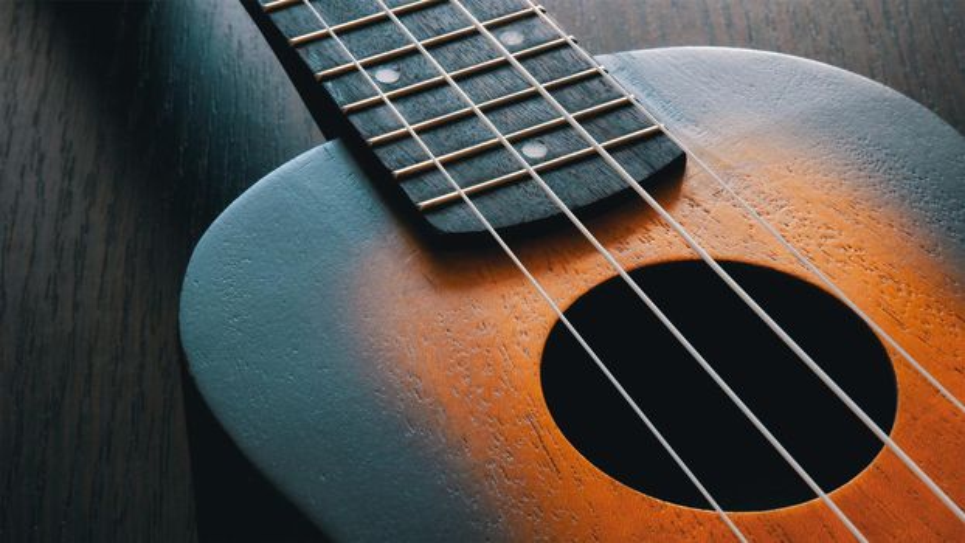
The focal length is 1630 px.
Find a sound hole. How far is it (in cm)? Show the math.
Pixel: (703, 401)
Opposite edges: (542, 366), (895, 404)
Span in the image = sqrt((895 - 542)^2 + (404 - 366)^2) = 355 px
Real span: about 5.9 cm
Depth = focal length * real span / span in the image = 1630 * 5.9 / 355 = 27.1 cm
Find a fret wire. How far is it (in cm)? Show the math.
Pixel: (511, 138)
Opposite edges: (396, 176), (632, 98)
Span in the image = sqrt((632 - 396)^2 + (176 - 98)^2) = 249 px
Real span: about 4.1 cm
Depth = focal length * real span / span in the image = 1630 * 4.1 / 249 = 26.8 cm
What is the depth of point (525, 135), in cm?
27.0
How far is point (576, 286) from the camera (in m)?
0.249
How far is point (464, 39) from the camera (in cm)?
28.7
